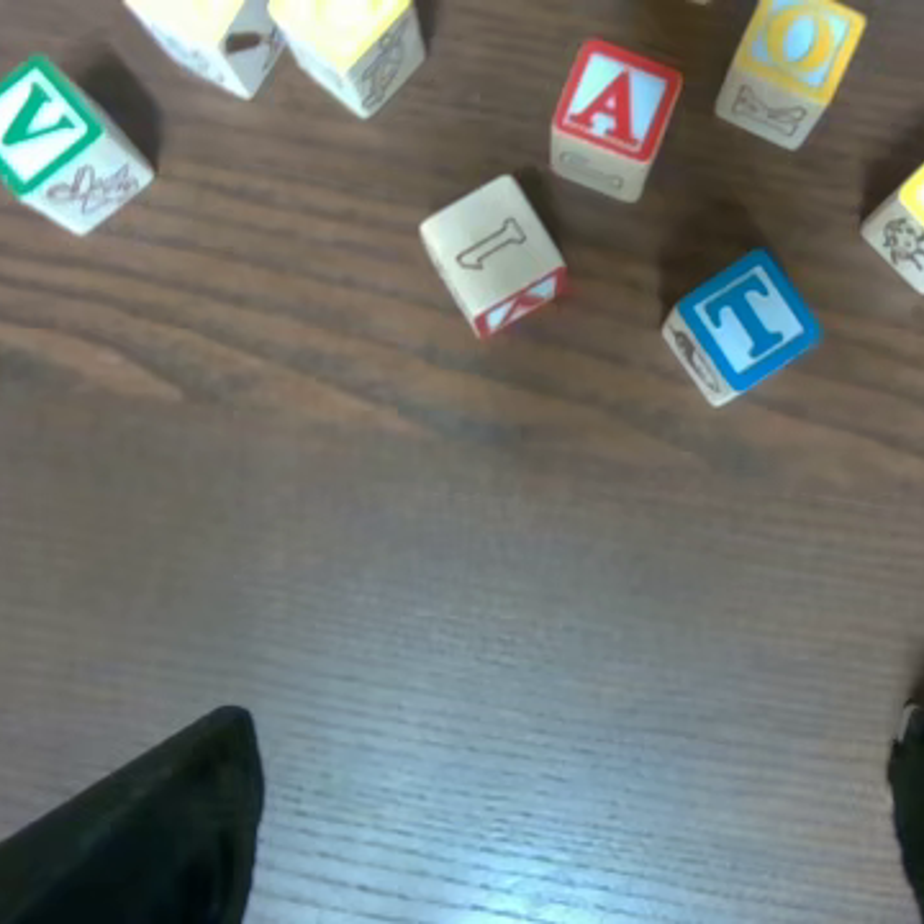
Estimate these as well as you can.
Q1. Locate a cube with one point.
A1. (614, 114)

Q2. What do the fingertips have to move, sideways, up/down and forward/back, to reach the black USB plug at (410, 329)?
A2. I can't find the black USB plug in this picture.

